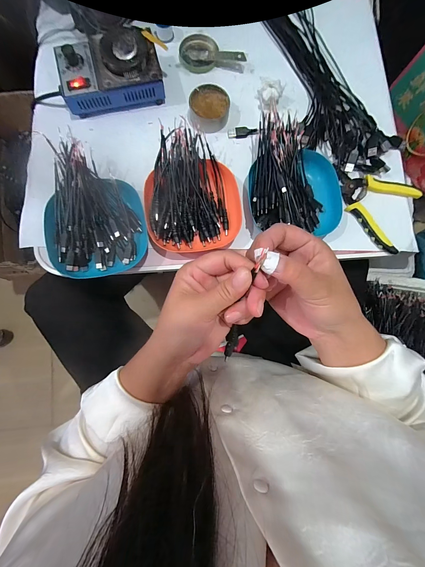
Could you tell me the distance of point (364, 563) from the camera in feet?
0.458

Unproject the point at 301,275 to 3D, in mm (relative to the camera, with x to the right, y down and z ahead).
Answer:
(70, -7, 200)

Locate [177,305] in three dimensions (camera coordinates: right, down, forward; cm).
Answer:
(-3.1, 1.9, 22.3)

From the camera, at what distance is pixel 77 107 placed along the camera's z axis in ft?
1.278

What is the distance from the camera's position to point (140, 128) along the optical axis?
422 millimetres

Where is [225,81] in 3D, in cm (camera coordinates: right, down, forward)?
(2.1, -34.3, 43.2)

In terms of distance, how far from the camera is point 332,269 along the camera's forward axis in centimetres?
22.7

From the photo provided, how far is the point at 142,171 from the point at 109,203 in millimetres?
81

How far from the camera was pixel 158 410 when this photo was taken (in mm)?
240

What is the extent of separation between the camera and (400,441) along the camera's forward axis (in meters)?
0.201

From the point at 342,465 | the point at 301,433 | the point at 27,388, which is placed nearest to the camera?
the point at 342,465

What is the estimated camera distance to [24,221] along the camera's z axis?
0.388 metres

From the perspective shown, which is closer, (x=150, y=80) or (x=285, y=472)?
(x=285, y=472)

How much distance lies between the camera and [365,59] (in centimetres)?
44.7

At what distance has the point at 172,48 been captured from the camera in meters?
0.437

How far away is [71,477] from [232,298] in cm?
23.6

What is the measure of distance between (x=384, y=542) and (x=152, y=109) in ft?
1.809

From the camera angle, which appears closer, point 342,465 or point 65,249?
point 342,465

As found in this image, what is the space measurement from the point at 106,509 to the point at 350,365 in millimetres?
239

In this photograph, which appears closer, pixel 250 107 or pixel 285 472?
pixel 285 472

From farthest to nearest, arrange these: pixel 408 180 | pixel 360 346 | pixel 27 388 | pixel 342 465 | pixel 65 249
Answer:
pixel 27 388, pixel 408 180, pixel 65 249, pixel 360 346, pixel 342 465

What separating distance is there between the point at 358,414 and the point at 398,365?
0.222 feet

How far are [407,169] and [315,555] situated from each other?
0.907 meters
